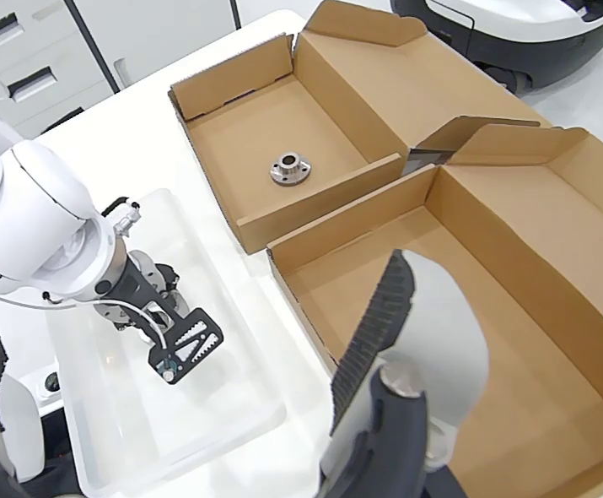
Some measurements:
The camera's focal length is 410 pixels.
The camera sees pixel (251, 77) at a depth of 687 millimeters.
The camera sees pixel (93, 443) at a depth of 383 millimeters.
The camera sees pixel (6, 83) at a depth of 866 millimeters.
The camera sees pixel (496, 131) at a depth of 522 millimeters.
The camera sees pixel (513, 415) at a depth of 417 millimeters.
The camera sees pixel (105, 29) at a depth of 905 millimeters.
